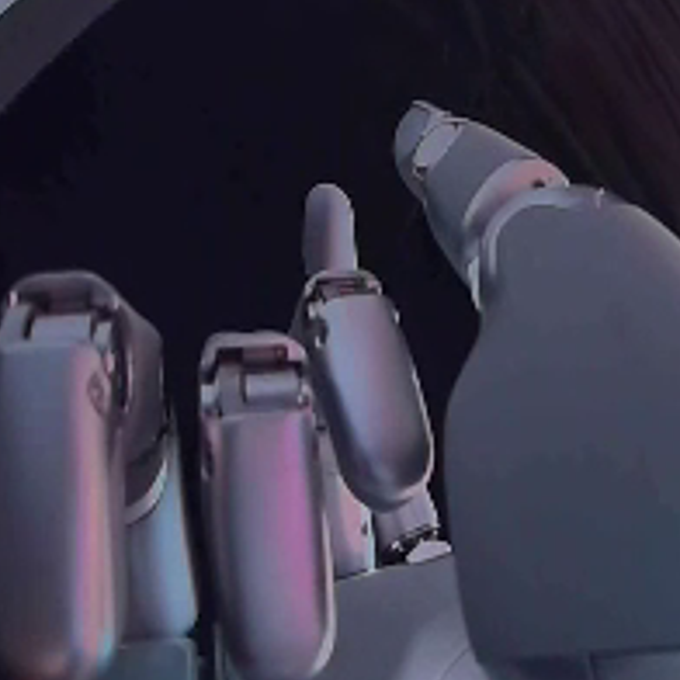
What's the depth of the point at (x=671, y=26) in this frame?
1.54 metres
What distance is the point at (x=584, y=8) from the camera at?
1.21 metres
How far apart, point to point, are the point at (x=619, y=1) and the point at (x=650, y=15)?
0.28 metres
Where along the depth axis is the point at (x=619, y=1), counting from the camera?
1.34 metres
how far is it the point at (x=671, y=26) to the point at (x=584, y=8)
0.81 metres
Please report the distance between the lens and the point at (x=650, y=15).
1.46 metres
